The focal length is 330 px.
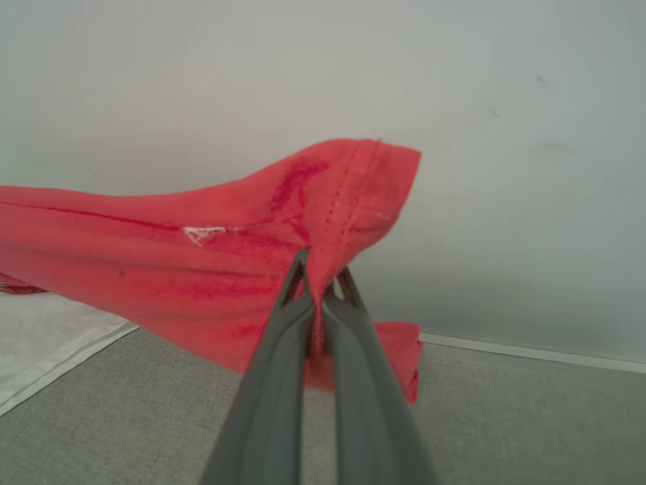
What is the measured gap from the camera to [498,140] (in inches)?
10.10

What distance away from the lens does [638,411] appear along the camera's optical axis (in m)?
0.199

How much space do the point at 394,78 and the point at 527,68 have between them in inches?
3.38

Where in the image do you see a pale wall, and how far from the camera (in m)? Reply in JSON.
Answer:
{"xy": [560, 168], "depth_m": 0.267}

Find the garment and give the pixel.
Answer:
(155, 269)

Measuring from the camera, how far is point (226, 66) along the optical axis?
24.8 centimetres

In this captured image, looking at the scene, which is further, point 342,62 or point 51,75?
point 51,75

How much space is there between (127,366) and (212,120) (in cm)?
21.0

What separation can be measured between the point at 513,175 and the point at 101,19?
13.81 inches

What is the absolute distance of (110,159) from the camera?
340 millimetres

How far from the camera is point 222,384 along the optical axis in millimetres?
224

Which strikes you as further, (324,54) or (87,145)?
(87,145)

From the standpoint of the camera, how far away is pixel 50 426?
0.207 metres

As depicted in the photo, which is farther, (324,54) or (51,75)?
(51,75)

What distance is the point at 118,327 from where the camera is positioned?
0.878ft

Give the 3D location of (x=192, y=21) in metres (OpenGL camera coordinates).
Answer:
(-0.093, 0.158, -0.228)

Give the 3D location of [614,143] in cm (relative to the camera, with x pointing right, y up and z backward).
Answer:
(21.9, 7.4, -24.2)

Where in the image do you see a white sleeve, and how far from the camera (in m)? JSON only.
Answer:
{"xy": [22, 343], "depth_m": 0.258}

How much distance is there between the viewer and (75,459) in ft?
0.629

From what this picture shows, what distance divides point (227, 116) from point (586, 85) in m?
0.265
